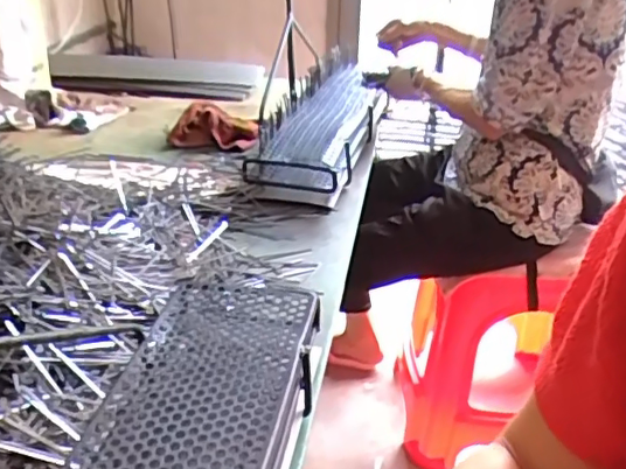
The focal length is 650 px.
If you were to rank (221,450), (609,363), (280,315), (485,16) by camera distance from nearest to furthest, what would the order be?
(609,363) → (221,450) → (280,315) → (485,16)

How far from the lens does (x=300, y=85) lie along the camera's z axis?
52.89 inches

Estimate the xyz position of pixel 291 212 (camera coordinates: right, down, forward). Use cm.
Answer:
(-3.4, -3.4, 103.1)

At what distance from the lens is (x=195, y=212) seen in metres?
0.988

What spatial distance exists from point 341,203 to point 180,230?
0.273 metres

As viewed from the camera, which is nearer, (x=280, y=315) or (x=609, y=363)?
(x=609, y=363)

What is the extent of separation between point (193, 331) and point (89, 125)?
984 mm

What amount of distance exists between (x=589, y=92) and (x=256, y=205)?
561 mm

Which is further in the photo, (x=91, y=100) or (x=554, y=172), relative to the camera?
(x=91, y=100)

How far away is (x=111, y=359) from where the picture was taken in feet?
2.230

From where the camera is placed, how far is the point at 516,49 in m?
1.000

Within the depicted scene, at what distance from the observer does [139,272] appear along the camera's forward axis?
83.4 centimetres

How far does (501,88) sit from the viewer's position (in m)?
1.041

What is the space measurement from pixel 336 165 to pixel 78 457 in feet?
2.287

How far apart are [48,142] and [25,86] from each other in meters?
0.153

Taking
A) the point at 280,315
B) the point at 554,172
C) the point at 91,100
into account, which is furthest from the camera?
the point at 91,100

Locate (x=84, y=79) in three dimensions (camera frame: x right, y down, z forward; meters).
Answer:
(-0.592, -0.401, 1.693)

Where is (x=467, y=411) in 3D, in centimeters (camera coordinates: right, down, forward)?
(31.0, 35.4, 130.8)

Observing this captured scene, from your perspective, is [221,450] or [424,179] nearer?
[221,450]

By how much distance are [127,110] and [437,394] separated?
3.027 ft

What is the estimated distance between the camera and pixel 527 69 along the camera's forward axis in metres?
1.003

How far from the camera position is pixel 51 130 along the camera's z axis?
1411mm

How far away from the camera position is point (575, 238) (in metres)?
1.176
